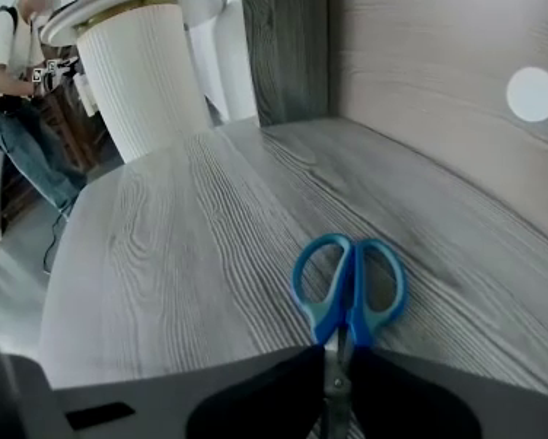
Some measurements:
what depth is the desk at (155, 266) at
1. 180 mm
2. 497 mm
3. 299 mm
1.

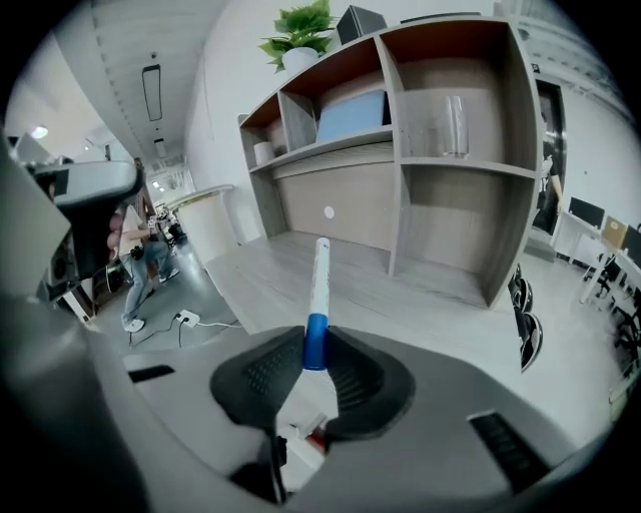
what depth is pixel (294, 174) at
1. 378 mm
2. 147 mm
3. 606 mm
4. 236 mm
3.

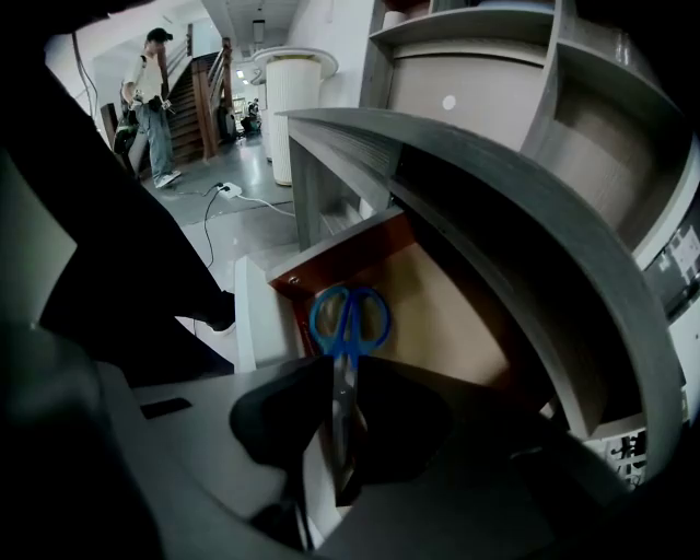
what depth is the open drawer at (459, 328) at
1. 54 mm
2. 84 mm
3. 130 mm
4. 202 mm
3.

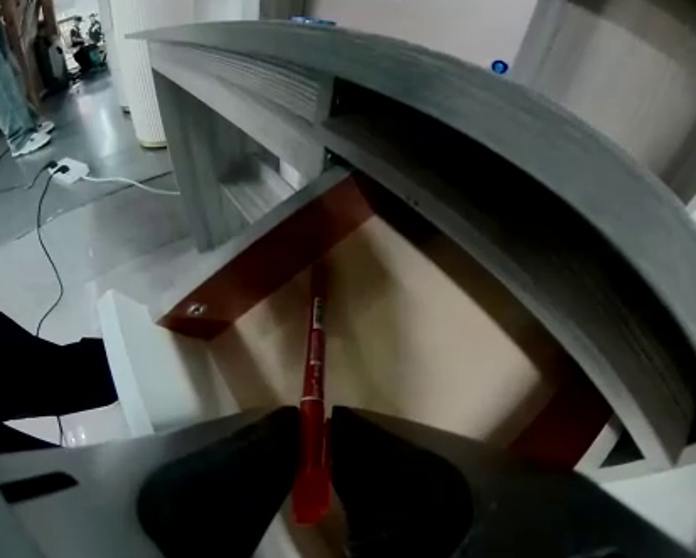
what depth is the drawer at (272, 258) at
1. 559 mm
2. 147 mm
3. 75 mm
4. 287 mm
2.

